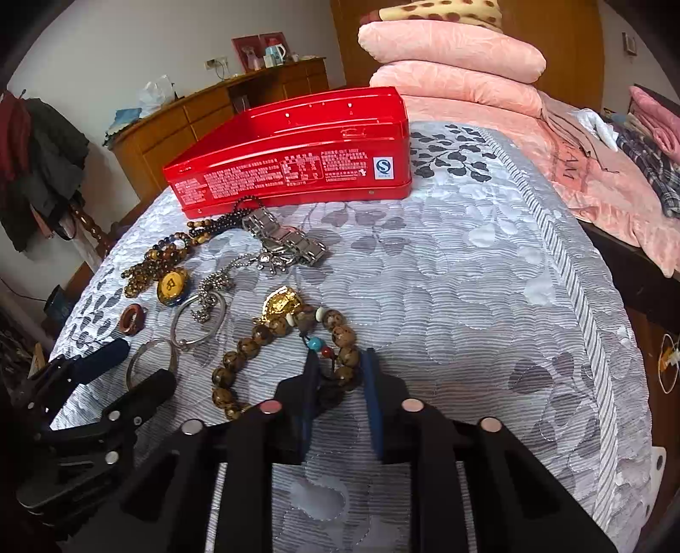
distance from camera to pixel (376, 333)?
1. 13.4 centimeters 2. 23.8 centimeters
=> 1.
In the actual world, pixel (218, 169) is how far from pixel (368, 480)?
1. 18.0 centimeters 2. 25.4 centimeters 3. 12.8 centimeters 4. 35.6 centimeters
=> 2.
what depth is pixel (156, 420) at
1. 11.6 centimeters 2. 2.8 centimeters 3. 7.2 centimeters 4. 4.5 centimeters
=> 1.
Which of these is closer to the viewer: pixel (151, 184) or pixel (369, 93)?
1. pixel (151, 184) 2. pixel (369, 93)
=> 2.
